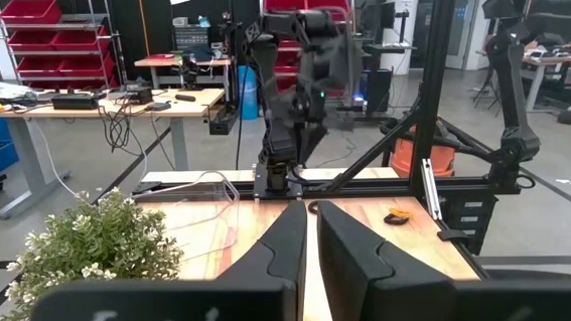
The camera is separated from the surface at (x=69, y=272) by 35.9 centimeters.
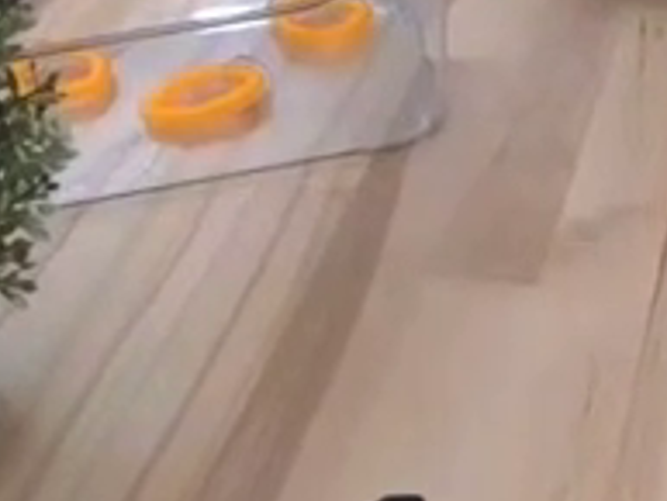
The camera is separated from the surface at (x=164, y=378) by 44.1 centimeters.
